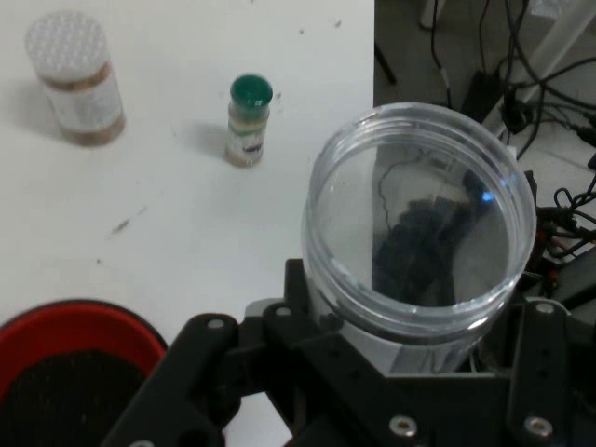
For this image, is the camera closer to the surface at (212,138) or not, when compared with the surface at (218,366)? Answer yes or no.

no

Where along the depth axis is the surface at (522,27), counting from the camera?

143.6 cm

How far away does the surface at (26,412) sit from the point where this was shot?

42.6 cm

